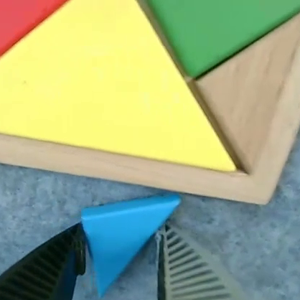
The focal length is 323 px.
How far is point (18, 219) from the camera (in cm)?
11.5
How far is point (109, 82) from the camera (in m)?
0.085
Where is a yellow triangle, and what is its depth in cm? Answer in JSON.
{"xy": [90, 94], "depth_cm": 8.6}
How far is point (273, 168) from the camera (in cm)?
9.5
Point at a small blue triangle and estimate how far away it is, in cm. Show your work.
Pixel: (122, 223)
Opposite edges: (93, 206), (141, 248)
Apparent size = sqrt((141 - 93)**2 + (248 - 206)**2) = 64 px
Actual size ~ 2.2 cm
Depth = focal length * actual size / apparent size = 323 * 2.2 / 64 = 11.1 cm
